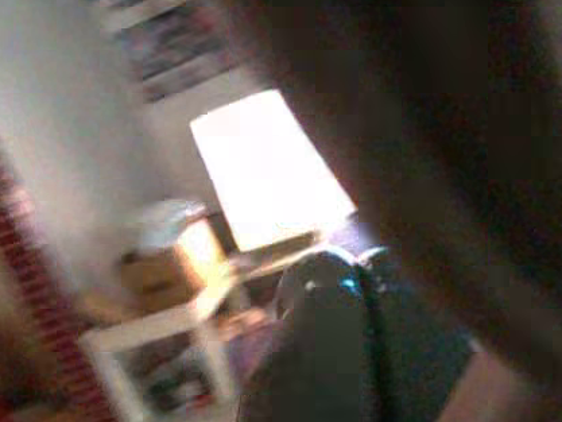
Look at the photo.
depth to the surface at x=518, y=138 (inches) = 1.9
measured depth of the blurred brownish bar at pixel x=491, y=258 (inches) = 2.0
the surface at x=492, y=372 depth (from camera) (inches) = 2.1
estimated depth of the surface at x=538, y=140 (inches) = 1.9
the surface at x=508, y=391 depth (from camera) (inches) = 2.1
